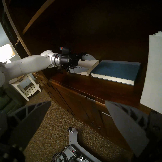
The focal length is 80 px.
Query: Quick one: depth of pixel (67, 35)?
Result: 60.7 centimeters
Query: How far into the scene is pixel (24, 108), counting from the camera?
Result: 7.0 centimeters
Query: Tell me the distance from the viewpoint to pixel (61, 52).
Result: 71.9 centimeters
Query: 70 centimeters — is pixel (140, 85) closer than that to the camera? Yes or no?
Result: Yes
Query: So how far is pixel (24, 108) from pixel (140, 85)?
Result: 41.2 centimeters
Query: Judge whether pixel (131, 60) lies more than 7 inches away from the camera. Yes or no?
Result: Yes
